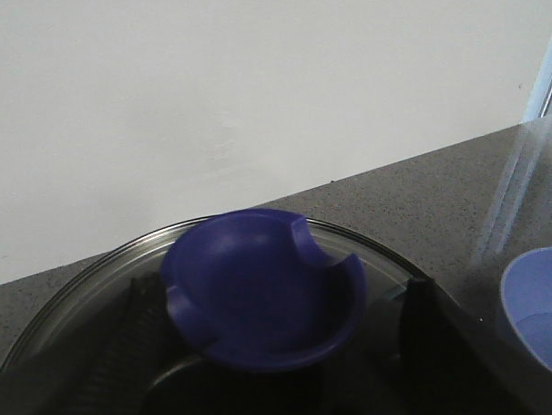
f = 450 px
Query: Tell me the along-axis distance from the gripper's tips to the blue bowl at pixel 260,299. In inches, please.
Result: 0.4 inches
